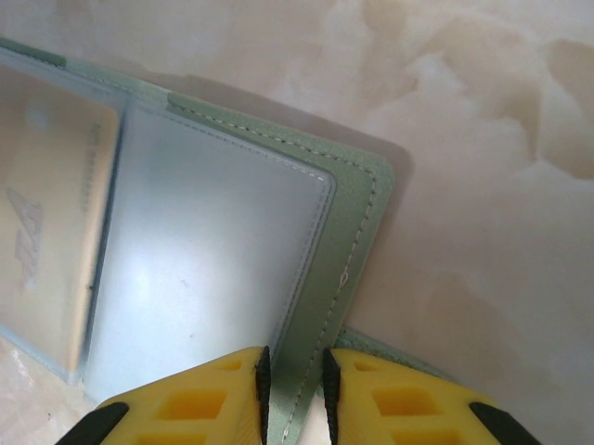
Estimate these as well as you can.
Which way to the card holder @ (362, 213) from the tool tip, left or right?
right
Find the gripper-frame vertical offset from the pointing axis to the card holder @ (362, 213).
up: 4 cm
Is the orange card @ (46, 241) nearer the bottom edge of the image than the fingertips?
no
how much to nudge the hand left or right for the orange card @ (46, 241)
left: 8 cm
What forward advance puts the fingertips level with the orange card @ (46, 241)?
~3 cm
